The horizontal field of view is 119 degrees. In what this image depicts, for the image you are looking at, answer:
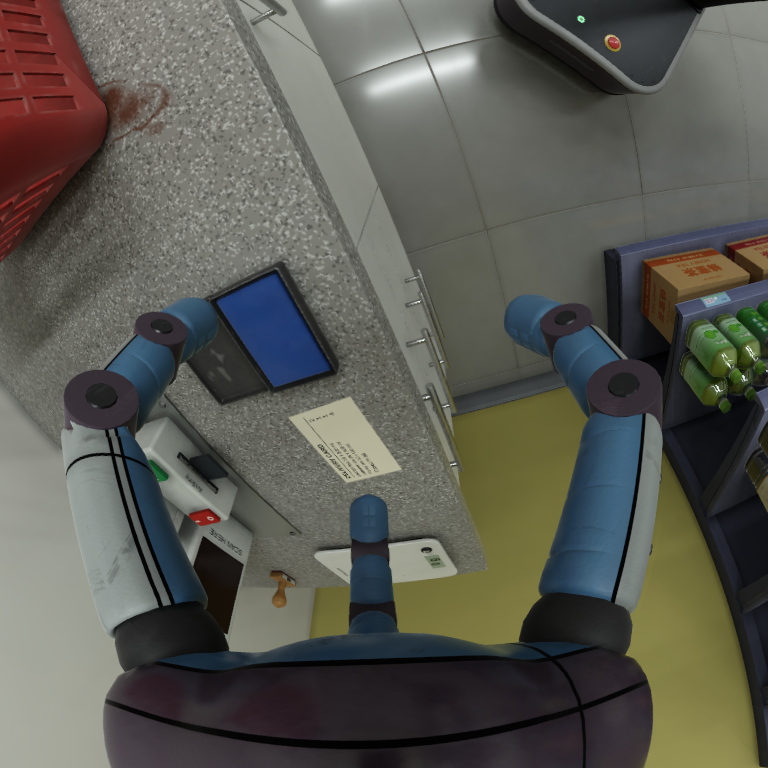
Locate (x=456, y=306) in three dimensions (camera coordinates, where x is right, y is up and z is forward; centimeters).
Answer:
(26.0, 27.8, 129.0)

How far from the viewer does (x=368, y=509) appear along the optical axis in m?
0.16

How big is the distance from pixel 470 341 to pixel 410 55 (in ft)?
3.36

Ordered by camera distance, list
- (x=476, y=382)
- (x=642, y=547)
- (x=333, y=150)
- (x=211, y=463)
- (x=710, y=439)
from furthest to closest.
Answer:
(x=476, y=382)
(x=710, y=439)
(x=333, y=150)
(x=211, y=463)
(x=642, y=547)

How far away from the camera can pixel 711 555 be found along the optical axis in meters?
0.67

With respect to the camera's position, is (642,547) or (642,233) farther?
(642,233)

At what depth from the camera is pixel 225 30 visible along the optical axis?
0.15 meters

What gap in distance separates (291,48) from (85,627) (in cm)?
105.2

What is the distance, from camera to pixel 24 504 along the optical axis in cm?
37.5

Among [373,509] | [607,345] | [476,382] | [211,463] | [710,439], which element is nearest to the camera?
[607,345]

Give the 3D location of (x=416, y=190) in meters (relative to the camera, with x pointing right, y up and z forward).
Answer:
(0.100, 0.597, 1.032)

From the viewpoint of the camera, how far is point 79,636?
0.37 metres

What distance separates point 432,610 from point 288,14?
1543 millimetres

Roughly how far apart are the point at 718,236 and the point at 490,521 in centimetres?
131.6

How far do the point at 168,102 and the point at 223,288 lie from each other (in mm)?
163

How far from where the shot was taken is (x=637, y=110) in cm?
75.7

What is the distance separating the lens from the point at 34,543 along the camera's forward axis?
36.8 centimetres

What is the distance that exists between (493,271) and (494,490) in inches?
29.37

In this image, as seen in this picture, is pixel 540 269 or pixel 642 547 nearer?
pixel 642 547

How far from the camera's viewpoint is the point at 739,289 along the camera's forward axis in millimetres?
667

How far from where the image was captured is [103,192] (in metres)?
0.22

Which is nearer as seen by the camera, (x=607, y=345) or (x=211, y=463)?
(x=607, y=345)

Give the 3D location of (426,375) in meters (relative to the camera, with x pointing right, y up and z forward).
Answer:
(0.087, 0.017, 0.753)
